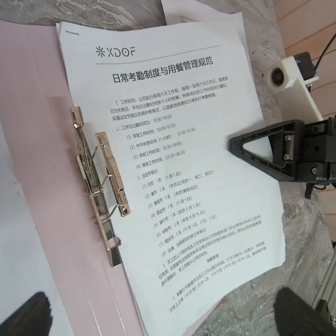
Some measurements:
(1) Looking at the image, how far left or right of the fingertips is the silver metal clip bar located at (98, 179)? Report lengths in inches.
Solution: Left: 2.1 inches.
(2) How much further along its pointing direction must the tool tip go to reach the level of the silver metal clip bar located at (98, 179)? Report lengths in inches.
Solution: 4.5 inches.
